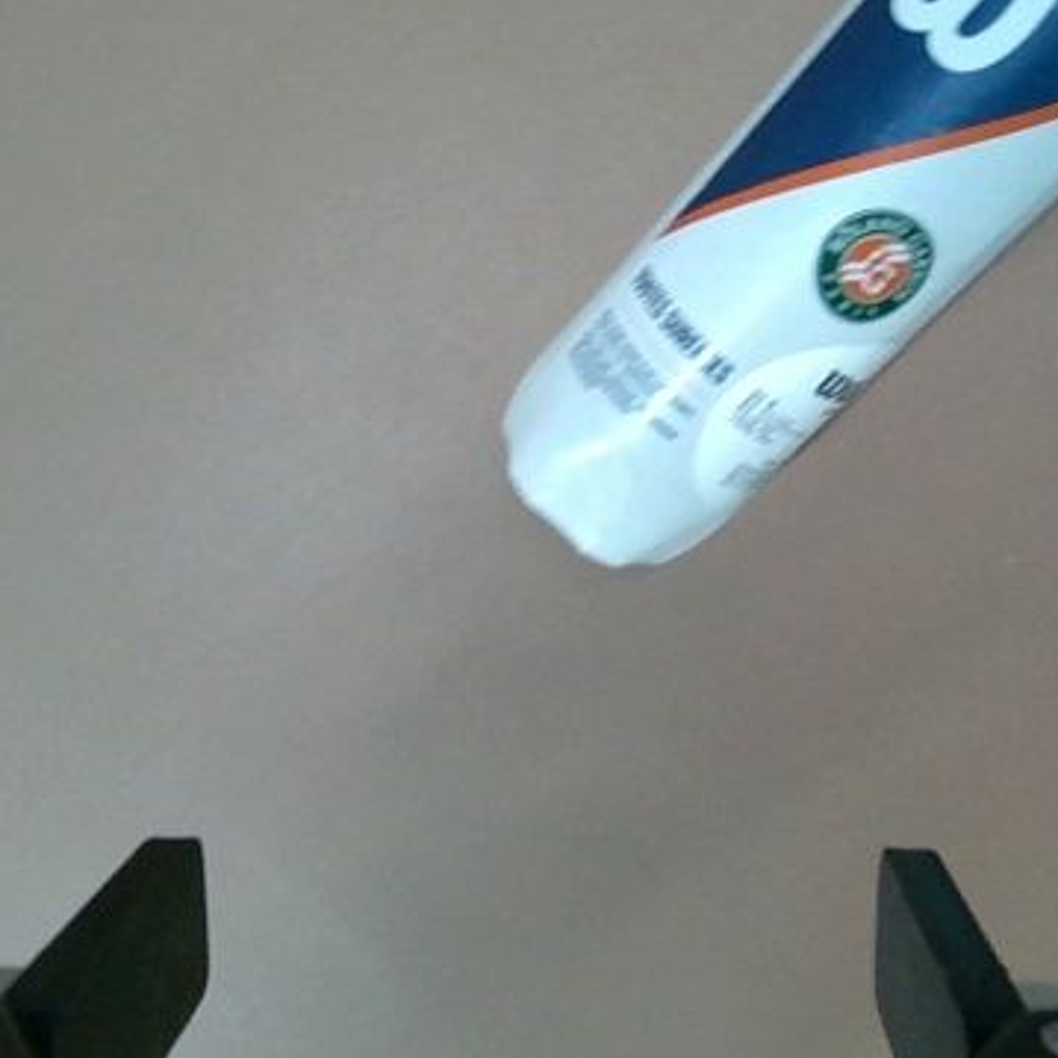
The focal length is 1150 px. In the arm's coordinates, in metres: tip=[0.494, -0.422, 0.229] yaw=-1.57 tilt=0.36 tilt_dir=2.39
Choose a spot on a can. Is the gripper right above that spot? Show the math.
Can: pixel (1041, 10)
Going straight down, the gripper lands at: (731, 498)
Gap right in the image ≈ 0.068 m
Gap up in the image ≈ 0.125 m
Image right, in the arm's axes = (cos(yaw), sin(yaw)) = (cos(-1.57), sin(-1.57)) = (0.001, -1.000)
Image up, in the arm's axes = (-sin(yaw), cos(yaw)) = (1.000, 0.001)
Move = gap right × image right + gap up × image up = 0.068 × (0.001, -1.000) + 0.125 × (1.000, 0.001) = (0.125, -0.068) m
Goal = tip + move = (0.494, -0.422) + (0.125, -0.068) = (0.619, -0.490) m
Distance to move = √(0.125² + (-0.068)²) = 0.142 m
Lined up (within 0.02 m)? 0.142 ≥ 0.02, so no
